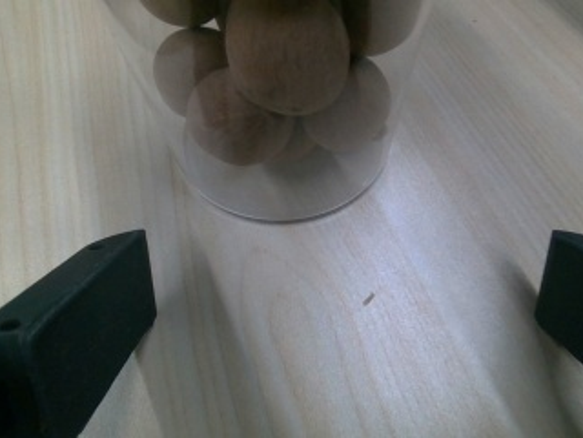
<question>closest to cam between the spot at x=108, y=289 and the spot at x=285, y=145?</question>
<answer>The spot at x=108, y=289.</answer>
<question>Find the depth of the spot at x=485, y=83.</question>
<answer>166 millimeters.</answer>
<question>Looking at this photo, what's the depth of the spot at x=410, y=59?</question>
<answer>102 millimeters.</answer>
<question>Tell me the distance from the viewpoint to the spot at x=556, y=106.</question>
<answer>159 millimeters.</answer>
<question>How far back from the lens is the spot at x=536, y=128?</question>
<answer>154 millimeters.</answer>
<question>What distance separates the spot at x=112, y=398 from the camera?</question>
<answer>103 millimeters.</answer>
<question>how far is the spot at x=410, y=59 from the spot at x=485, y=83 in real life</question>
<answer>85 millimeters.</answer>
